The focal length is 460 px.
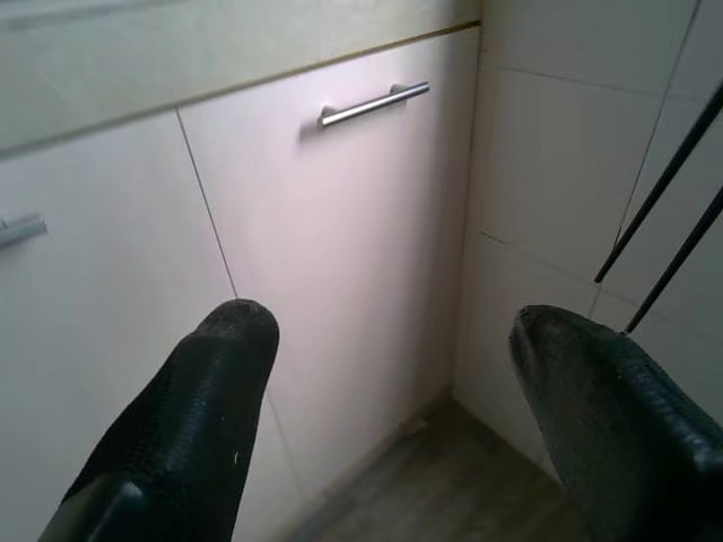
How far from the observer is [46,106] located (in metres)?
0.29

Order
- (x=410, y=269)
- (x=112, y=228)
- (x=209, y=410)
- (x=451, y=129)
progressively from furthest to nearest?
(x=410, y=269), (x=451, y=129), (x=112, y=228), (x=209, y=410)

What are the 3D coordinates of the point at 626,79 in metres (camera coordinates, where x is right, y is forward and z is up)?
(0.253, 0.440, 0.185)

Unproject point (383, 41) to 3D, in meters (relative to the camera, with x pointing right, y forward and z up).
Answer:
(0.019, 0.443, 0.222)

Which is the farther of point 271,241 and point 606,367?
point 271,241

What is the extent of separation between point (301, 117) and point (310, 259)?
6.12 inches

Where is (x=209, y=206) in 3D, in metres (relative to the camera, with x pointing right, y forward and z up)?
(-0.136, 0.403, 0.056)

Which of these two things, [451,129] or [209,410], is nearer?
[209,410]

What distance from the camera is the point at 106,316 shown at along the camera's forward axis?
38.3 centimetres

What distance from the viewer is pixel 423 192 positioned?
0.58 metres

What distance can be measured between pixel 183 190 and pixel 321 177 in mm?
142

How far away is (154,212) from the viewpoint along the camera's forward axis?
0.37 metres

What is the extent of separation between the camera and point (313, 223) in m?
0.49

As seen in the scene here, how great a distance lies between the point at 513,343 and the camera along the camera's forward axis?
0.337ft

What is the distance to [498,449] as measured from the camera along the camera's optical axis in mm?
892

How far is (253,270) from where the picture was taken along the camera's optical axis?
0.47 meters

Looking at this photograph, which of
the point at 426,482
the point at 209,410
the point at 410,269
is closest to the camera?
the point at 209,410

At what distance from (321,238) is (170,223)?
0.17m

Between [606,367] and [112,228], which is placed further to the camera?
[112,228]

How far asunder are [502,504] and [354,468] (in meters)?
0.28

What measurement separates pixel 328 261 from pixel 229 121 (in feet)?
0.66

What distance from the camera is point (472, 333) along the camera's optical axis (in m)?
0.84

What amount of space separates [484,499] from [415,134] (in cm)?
68.3
